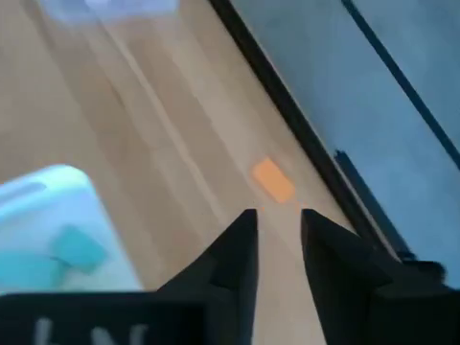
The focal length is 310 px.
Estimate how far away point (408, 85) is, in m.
1.752
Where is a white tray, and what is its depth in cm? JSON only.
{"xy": [10, 218], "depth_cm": 32.4}
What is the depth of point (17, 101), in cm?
38.3
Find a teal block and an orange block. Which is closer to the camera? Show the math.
Teal block: pixel (75, 248), depth ≈ 34.2 cm
Orange block: pixel (269, 176), depth ≈ 43.6 cm
Comparison: 34.2 < 43.6
Closer to the camera: teal block
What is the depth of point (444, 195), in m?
1.602
